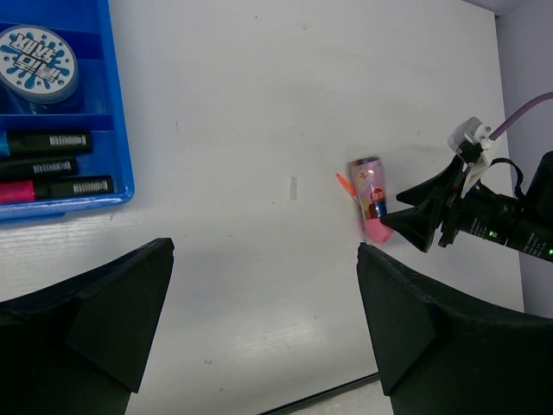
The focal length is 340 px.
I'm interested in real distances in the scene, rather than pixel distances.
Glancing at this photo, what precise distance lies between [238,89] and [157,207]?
0.644 feet

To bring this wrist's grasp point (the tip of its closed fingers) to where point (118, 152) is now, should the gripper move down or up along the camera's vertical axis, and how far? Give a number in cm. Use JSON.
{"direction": "up", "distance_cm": 7.1}

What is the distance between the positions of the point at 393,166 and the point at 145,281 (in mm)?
540

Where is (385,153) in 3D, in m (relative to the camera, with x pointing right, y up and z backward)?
(0.188, 0.098, -0.582)

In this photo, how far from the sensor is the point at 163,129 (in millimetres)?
417

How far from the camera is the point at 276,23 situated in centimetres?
50.1

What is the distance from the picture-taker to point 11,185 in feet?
1.079

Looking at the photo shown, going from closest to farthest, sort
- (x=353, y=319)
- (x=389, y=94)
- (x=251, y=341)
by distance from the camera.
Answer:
(x=251, y=341)
(x=353, y=319)
(x=389, y=94)

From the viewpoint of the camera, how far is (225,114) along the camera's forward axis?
1.493 ft

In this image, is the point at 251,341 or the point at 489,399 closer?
the point at 489,399

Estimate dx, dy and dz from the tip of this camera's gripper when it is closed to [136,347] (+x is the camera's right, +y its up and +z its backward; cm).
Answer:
(-4.1, -2.9, 3.6)

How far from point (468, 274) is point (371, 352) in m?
0.277

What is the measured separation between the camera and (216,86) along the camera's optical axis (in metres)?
0.452

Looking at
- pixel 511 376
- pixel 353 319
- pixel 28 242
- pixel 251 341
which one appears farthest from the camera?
pixel 353 319

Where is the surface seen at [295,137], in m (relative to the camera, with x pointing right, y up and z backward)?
(0.029, 0.109, -0.503)

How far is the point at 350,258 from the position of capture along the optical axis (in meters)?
0.532

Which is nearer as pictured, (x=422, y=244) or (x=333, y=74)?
(x=422, y=244)

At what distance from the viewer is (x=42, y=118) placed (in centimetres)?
31.7

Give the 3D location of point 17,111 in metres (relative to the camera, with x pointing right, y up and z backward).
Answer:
(-0.252, 0.096, -0.327)

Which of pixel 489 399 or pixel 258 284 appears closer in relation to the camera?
pixel 489 399

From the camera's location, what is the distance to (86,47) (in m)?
0.355

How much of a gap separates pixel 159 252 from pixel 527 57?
3.069 ft

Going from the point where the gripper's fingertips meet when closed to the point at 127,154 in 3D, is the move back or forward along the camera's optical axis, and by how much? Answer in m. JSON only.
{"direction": "forward", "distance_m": 0.169}

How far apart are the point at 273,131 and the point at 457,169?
0.814 feet

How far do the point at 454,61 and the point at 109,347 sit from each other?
0.797 metres

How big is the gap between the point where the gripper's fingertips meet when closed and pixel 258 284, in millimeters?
322

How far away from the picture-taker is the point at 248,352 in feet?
1.465
